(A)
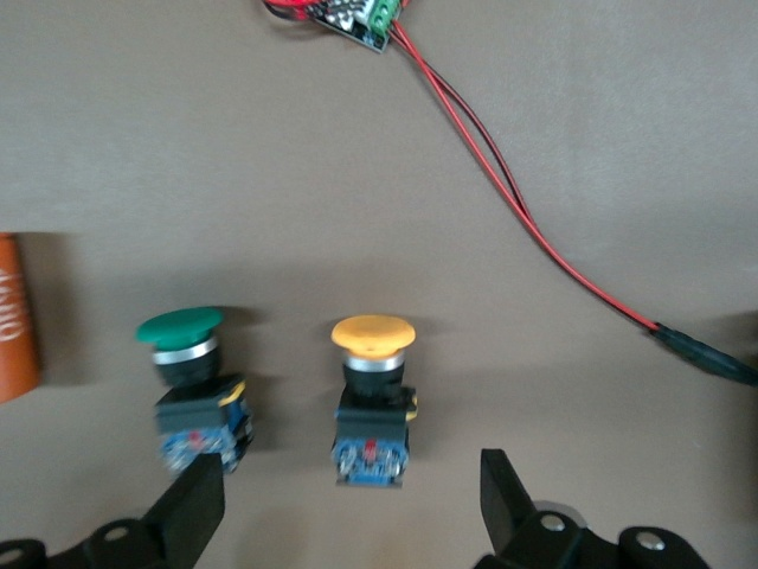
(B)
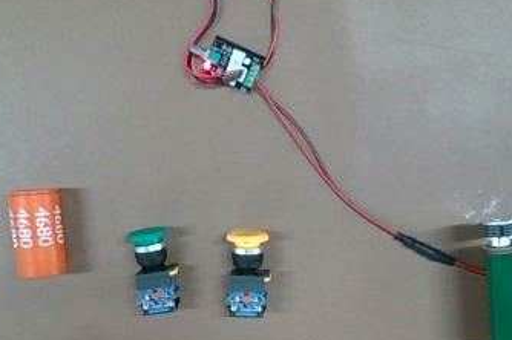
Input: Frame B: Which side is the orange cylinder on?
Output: Left.
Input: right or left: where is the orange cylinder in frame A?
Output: Left.
